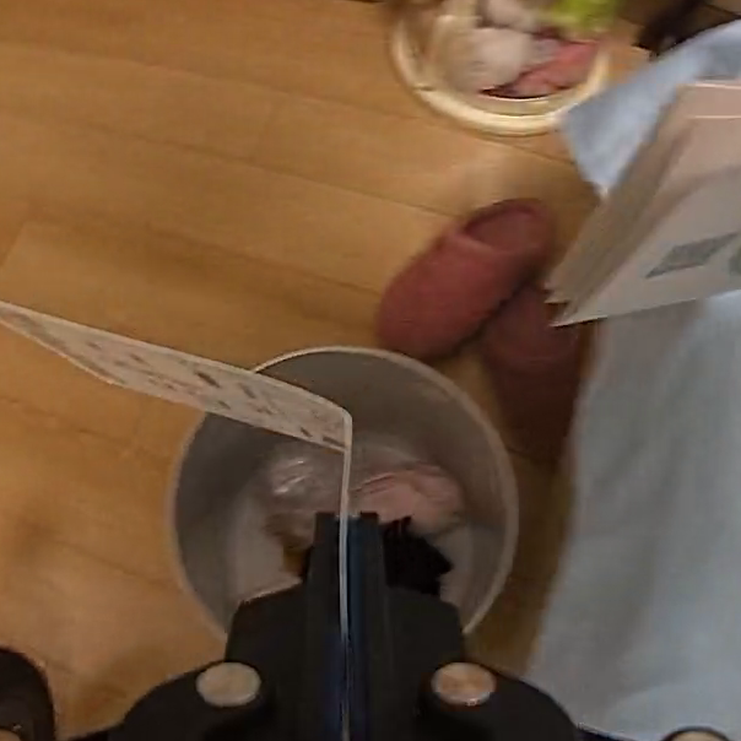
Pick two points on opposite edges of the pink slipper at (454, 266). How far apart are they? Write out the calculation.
Real span ~ 9.5 cm
Edges: (432, 243), (496, 310)
Span in the image = sqrt((496 - 432)**2 + (310 - 243)**2) = 93 px
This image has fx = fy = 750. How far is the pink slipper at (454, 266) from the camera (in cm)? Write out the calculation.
Distance = focal length * real span / span in the image = 750 * 9.5 / 93 = 76.6 cm
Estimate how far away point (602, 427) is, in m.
0.40
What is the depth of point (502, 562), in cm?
45.4
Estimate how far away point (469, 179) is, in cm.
89.1
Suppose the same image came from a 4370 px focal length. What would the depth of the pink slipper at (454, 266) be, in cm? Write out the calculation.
Distance = focal length * real span / span in the image = 4370 * 9.5 / 93 = 446.4 cm
